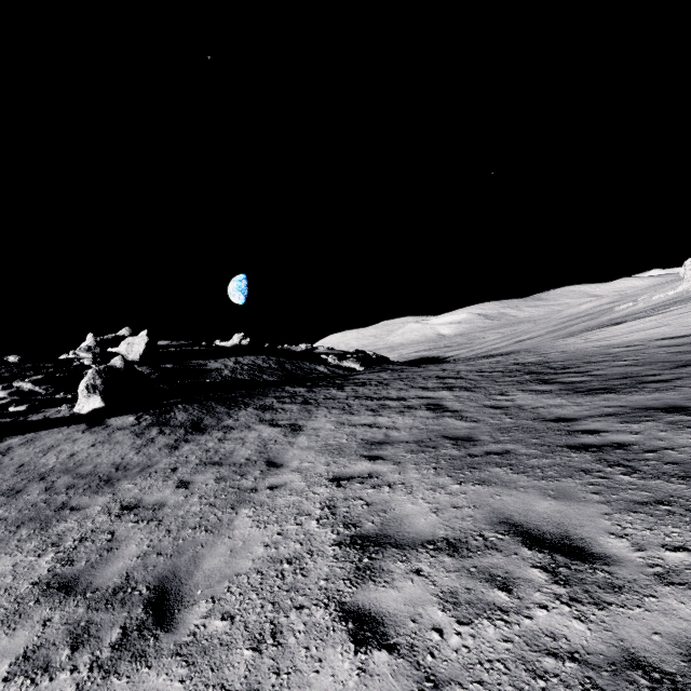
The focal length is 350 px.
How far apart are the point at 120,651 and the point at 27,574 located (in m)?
2.85

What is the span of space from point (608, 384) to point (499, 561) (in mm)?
9323

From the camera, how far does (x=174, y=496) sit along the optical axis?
6.84 metres

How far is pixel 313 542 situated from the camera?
14.3 ft

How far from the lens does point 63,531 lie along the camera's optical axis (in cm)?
603

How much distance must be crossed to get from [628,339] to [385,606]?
76.0 feet

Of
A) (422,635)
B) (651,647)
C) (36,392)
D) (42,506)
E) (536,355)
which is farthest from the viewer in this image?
(536,355)

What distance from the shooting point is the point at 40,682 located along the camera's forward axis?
3043mm

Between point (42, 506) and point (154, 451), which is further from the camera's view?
point (154, 451)

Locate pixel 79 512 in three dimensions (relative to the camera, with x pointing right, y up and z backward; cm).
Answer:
(-523, -328, -679)

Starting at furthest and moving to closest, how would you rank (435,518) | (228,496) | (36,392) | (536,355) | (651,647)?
(536,355) > (36,392) > (228,496) > (435,518) > (651,647)

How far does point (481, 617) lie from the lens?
108 inches

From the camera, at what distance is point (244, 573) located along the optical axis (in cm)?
403

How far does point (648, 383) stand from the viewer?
938 cm

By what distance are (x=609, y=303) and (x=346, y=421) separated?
8316cm

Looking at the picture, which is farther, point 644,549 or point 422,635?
point 644,549

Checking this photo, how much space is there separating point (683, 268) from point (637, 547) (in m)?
53.3

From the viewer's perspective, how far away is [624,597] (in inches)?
104

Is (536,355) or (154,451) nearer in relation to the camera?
(154,451)

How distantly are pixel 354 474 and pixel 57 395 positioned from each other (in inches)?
676

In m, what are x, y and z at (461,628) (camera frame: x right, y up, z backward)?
(0.90, -2.20, -2.68)

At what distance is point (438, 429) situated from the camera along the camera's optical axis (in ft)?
28.3

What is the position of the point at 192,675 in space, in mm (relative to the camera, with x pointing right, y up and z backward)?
(-1246, -2691, -2818)
